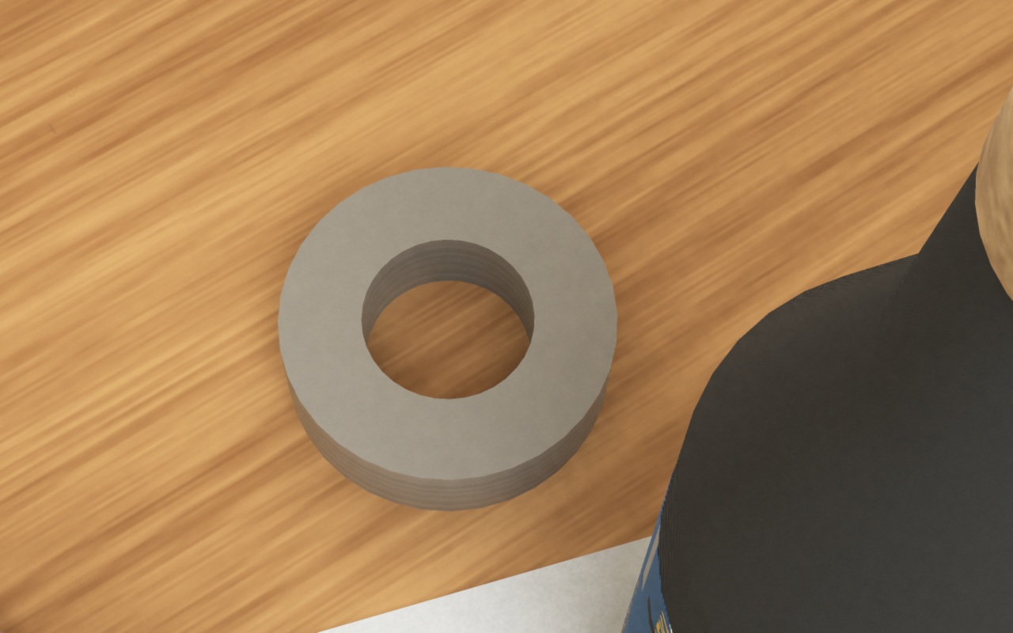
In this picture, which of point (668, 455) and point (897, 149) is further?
point (897, 149)

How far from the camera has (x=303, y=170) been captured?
1.275 ft

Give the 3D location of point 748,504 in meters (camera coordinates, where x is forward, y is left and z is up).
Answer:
(0.203, -0.025, -0.020)

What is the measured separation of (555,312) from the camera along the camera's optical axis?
0.357 meters

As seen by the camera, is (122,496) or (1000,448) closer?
(1000,448)

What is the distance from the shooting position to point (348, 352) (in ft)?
1.158

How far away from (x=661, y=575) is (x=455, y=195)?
14.3 centimetres

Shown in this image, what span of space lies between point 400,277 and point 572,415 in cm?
4.6

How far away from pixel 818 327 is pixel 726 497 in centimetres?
2.2

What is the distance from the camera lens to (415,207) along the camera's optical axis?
14.36 inches

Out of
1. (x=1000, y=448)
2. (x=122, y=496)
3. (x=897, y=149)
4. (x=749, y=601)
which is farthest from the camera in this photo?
(x=897, y=149)

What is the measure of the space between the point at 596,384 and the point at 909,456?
17.6cm

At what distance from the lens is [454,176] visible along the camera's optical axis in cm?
36.7

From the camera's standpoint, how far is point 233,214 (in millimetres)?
384

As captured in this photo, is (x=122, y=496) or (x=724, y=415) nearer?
(x=724, y=415)

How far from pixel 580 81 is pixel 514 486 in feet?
0.300

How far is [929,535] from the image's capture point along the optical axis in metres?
0.181

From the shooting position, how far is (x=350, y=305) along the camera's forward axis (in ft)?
1.170

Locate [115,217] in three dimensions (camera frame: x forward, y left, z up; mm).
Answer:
(384, 78, 20)

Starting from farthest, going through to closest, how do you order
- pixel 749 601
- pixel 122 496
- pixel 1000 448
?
pixel 122 496, pixel 749 601, pixel 1000 448

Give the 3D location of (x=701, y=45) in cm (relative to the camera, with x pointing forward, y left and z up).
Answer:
(40.2, -4.1, 5.7)

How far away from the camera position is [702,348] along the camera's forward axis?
375mm

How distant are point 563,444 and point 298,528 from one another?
5.2 cm
